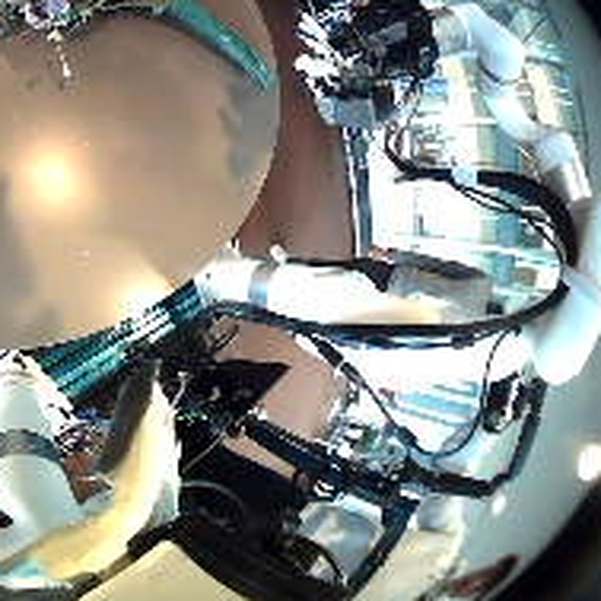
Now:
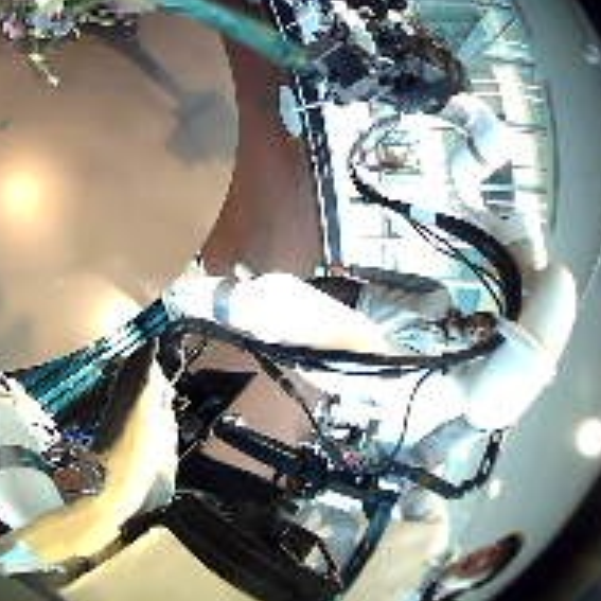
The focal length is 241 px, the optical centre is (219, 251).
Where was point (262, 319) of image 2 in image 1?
[305, 300]
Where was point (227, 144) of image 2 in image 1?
[262, 121]
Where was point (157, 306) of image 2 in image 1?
[188, 288]
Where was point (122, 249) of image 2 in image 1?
[152, 226]
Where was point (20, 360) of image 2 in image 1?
[39, 338]
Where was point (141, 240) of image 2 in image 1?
[172, 217]
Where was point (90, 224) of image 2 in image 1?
[118, 198]
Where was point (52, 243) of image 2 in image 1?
[77, 216]
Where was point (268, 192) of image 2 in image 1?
[300, 180]
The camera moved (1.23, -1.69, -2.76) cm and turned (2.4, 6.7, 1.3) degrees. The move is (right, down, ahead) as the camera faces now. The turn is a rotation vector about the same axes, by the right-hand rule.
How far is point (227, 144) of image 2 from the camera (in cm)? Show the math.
In image 1: (262, 121)
Lens distortion: too large to triangulate
Depth ~ 52.5 cm
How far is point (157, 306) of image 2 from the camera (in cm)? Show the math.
In image 1: (188, 288)
Lens distortion: small
Corrected for the turn = (188, 288) rotated by (-2.4, -6.7, -1.3) degrees = (159, 300)
Parallax in y = 300 - 306 = -6 px, too small to triangulate
Depth ~ 49.7 cm
